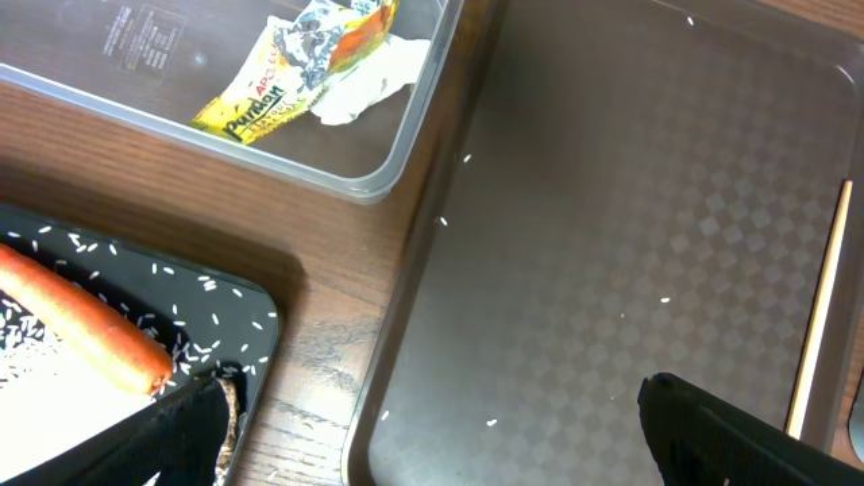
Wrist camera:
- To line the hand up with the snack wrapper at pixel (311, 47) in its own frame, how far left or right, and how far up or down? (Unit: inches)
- left: 2.9 inches, then up: 2.5 inches
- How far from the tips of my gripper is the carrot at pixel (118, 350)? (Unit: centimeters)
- approx. 23.0 centimeters
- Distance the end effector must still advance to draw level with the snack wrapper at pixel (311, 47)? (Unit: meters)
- approx. 0.209 meters
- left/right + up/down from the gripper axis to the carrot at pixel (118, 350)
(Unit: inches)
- left: 6.9 inches, then down: 3.4 inches
